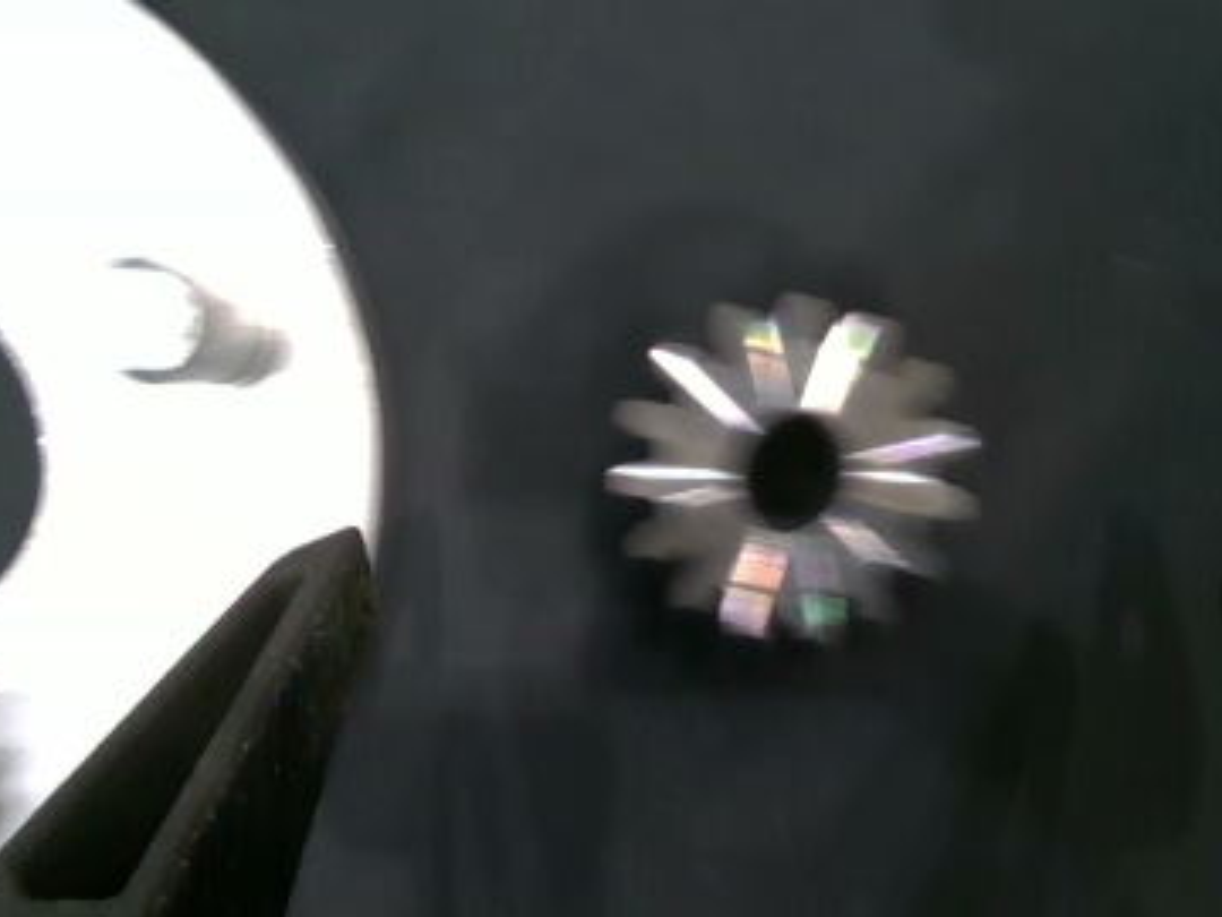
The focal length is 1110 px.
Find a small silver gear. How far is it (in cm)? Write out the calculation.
Position in the image: (762, 548)
Edges: (655, 455), (949, 483)
Size in the image = √((949 − 655)² + (483 − 455)²) = 295 px
Real size ≈ 3.7 cm
Distance from the camera = focal length × real size / size in the image = 1110 × 3.7 / 295 = 13.9 cm
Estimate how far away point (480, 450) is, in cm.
15.8
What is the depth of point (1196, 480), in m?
0.158
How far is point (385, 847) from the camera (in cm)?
17.1
